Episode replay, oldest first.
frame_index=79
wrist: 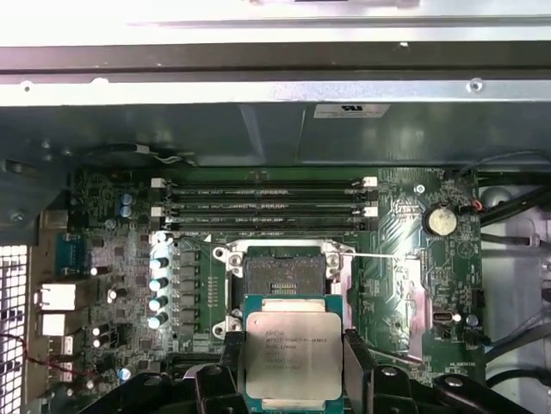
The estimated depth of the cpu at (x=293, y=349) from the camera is 15.1 cm.
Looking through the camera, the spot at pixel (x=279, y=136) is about 17.7 cm away.
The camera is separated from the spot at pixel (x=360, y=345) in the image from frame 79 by 13.8 cm.
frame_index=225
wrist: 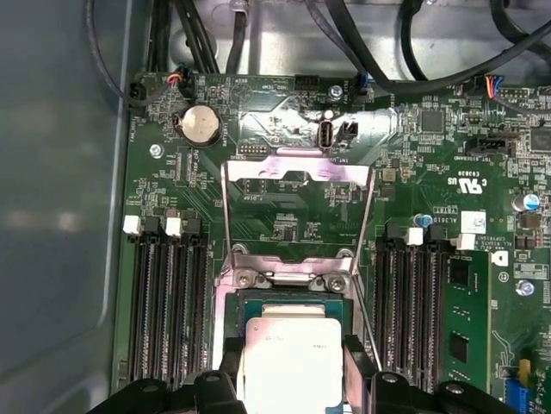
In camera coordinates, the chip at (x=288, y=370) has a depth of 14.5 cm.
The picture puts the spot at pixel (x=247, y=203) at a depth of 18.0 cm.
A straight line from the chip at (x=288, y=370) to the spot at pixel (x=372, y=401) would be 5.5 cm long.
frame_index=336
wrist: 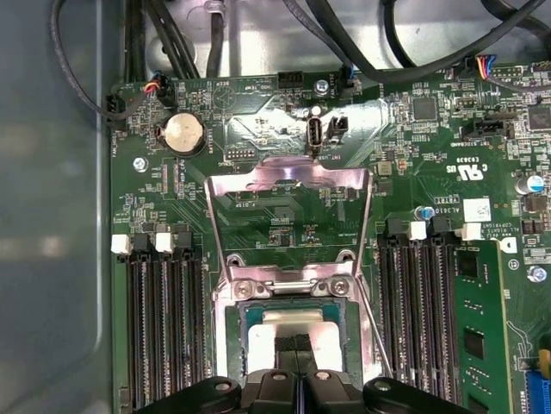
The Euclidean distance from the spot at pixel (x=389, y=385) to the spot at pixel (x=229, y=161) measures 12.1 cm.
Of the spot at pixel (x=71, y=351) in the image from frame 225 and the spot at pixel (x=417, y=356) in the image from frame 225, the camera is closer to the spot at pixel (x=71, y=351) in the image from frame 225.
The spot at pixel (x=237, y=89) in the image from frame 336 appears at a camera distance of 17.7 cm.
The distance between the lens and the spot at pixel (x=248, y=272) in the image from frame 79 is 24.5 cm.
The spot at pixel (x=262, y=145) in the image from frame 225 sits 18.2 cm from the camera.
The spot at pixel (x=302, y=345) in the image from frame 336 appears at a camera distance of 14.5 cm.
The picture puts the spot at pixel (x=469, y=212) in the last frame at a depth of 16.9 cm.
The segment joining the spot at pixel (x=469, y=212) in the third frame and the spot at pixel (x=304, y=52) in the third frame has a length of 12.3 cm.
